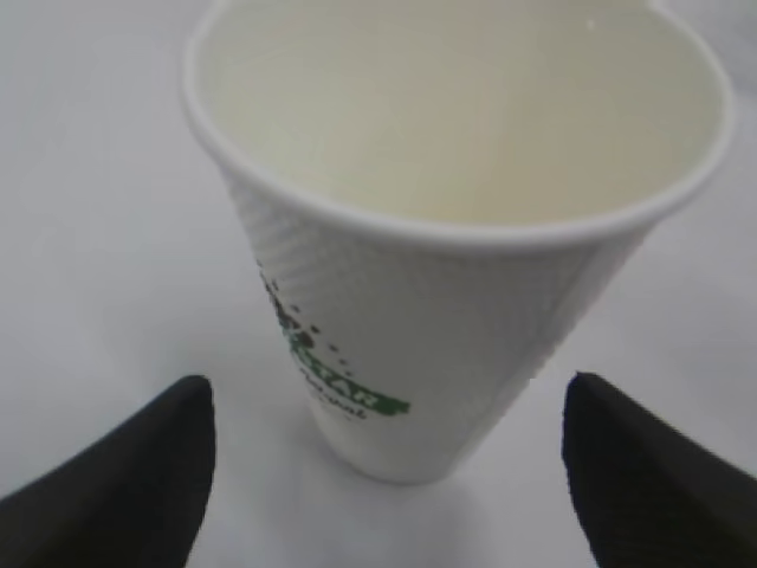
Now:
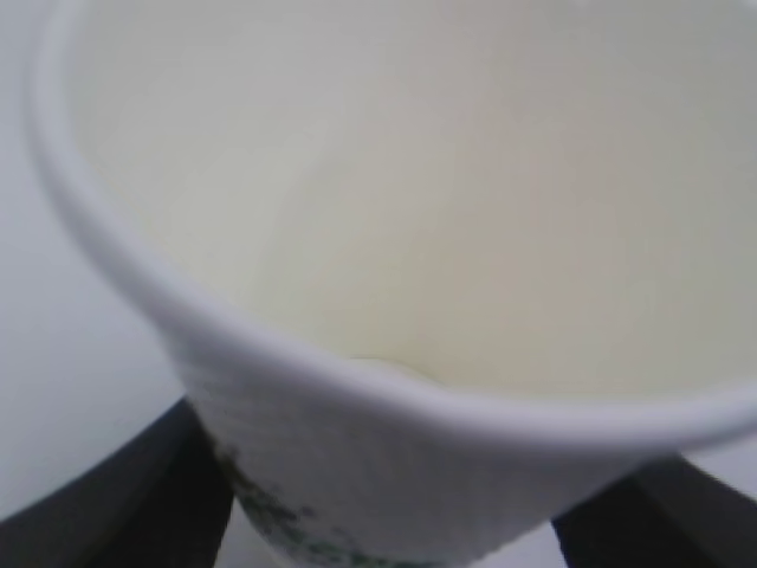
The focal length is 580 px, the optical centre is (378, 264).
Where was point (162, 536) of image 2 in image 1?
on the gripper
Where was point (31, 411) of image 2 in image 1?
[193, 244]
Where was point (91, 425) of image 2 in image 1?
[234, 254]
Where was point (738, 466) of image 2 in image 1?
[725, 310]
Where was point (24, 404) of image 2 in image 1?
[188, 239]
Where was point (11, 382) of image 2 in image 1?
[178, 226]
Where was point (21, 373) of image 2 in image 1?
[184, 221]
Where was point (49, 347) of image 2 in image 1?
[201, 206]
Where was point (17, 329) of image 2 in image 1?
[178, 194]
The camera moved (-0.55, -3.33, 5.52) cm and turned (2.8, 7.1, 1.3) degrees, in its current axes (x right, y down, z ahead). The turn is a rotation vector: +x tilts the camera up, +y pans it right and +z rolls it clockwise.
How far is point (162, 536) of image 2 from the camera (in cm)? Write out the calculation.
Same point in image 1: it moves with the camera, so can't triangulate
Depth by eye ≈ 7.9 cm
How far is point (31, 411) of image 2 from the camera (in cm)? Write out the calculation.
Same point in image 1: (193, 244)
Lens distortion: small
With the camera's turn undone = (193, 244) rotated by (-2.8, -7.1, -1.3) degrees = (110, 277)
Disparity in y = 277 − 411 = -134 px
Pixels from centre = 277 − 264 = 13 px
Depth = (focal length × move down − pixels from centre × move ahead) / disparity = (580 × (-3.33) − 13 × 5.52) / (-134) = (-1931.4 − 71.76) / (-134) = -2003.16 / (-134) = 14.9 cm
